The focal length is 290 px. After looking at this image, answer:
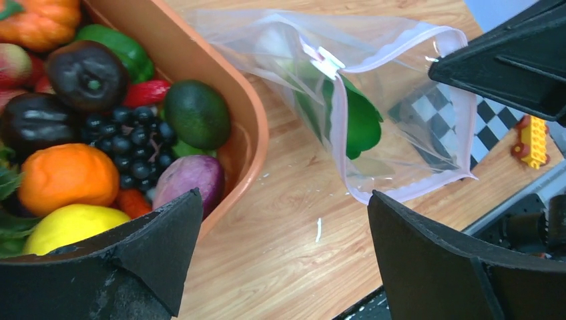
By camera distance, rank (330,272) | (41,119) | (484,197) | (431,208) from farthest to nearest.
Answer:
(484,197) > (431,208) > (330,272) > (41,119)

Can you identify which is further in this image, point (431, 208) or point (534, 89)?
point (431, 208)

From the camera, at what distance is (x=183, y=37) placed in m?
0.26

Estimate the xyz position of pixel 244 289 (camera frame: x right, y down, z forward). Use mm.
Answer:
(-55, 160, 361)

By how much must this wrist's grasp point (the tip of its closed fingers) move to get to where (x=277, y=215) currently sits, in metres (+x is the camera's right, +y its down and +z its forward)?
(-0.013, 0.055, 0.248)

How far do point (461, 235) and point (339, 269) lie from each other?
0.33 metres

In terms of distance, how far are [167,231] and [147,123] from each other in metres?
0.21

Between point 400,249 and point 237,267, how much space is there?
0.30m

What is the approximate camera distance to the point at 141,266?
0.281ft

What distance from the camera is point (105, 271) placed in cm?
6.8

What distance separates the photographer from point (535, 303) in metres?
0.05

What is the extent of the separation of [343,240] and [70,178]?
32.8 centimetres

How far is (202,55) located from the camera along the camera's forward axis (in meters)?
0.25

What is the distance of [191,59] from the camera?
27.2 centimetres

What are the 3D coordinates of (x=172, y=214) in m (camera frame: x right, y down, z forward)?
(-0.044, 0.020, 0.109)

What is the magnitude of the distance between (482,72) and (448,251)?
0.502ft

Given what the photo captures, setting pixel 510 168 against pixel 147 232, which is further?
pixel 510 168

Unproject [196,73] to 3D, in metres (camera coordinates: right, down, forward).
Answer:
(-0.091, -0.089, 0.287)

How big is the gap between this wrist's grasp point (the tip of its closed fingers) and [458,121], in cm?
14.3

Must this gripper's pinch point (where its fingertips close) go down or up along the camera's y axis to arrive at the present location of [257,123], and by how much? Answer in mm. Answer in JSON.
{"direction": "up", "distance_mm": 51}

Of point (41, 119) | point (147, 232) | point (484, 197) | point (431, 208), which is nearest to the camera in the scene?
point (147, 232)

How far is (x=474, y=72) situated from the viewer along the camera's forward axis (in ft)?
0.59

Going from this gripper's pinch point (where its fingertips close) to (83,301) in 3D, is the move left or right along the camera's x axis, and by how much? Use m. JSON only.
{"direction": "left", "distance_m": 0.043}

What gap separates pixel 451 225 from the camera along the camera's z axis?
46.7cm

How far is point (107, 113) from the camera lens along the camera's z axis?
0.28 meters

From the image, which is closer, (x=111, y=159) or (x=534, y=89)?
(x=534, y=89)

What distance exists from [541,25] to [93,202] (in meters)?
0.34
